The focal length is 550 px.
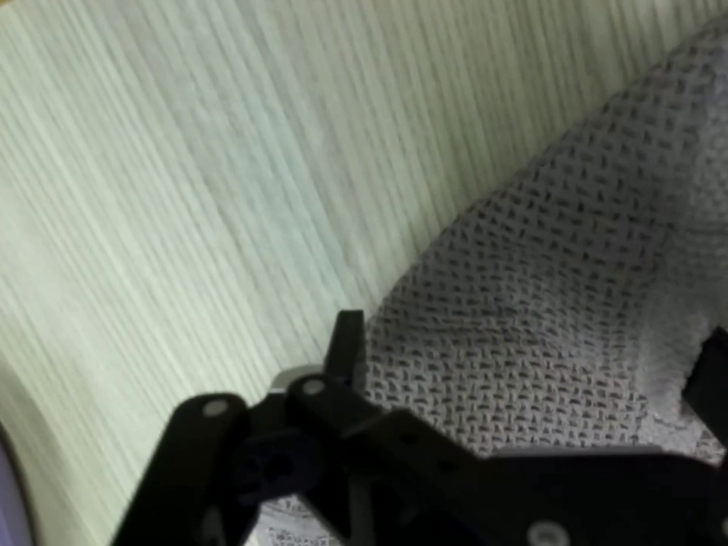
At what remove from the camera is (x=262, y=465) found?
10.9 cm

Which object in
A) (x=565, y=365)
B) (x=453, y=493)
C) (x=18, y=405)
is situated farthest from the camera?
(x=18, y=405)

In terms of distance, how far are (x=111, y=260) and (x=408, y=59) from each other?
129 millimetres

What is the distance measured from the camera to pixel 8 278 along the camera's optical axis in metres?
0.23

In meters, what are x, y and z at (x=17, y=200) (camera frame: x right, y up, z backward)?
(-0.123, 0.026, -0.209)

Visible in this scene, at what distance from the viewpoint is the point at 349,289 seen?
0.610ft

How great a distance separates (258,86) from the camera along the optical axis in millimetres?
167

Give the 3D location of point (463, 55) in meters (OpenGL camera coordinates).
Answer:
(0.027, 0.059, -0.148)

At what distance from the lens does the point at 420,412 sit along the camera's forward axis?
172mm

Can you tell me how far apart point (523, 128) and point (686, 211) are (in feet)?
0.16

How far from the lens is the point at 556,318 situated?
15.4 cm

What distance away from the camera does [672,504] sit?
78 millimetres

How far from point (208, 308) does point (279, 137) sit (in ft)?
0.23

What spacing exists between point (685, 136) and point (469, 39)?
60 millimetres

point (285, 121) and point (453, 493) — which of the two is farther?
point (285, 121)

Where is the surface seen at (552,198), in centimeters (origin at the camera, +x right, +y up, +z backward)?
(5.0, 2.0, -14.2)

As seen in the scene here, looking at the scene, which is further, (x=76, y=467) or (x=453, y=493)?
(x=76, y=467)

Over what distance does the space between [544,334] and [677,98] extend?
2.87 inches

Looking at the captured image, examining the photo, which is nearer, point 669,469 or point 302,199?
point 669,469

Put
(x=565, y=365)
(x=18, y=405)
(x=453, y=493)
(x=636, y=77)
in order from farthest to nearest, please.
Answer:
(x=18, y=405) > (x=565, y=365) > (x=636, y=77) > (x=453, y=493)

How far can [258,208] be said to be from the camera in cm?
18.3

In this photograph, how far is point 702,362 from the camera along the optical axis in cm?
12.8

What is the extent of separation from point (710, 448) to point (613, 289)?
0.07m
